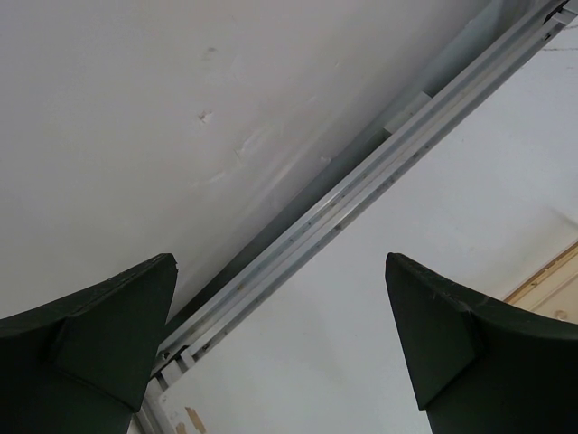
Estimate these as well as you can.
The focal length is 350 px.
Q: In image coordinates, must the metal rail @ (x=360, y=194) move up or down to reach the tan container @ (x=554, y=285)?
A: Down.
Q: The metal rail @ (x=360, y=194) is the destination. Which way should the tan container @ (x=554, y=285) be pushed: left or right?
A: Left.
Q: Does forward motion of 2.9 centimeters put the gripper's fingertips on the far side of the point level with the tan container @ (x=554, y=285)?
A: No.
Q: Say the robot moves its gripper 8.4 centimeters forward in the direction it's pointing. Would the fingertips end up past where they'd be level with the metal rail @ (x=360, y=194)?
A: No.
